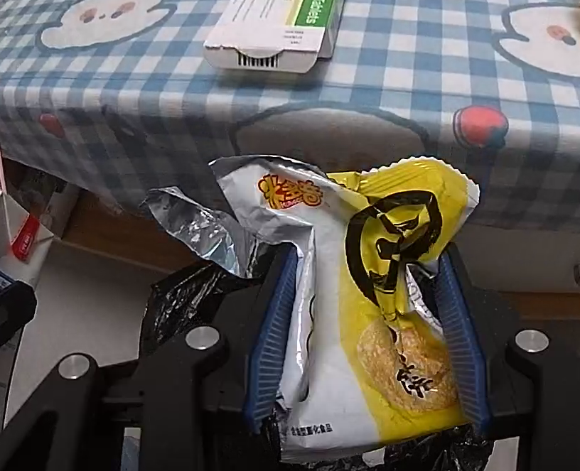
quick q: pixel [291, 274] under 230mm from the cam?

yes

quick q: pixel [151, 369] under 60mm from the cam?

no

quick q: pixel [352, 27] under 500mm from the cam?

yes

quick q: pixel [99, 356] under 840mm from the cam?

yes

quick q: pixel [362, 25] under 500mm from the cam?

yes

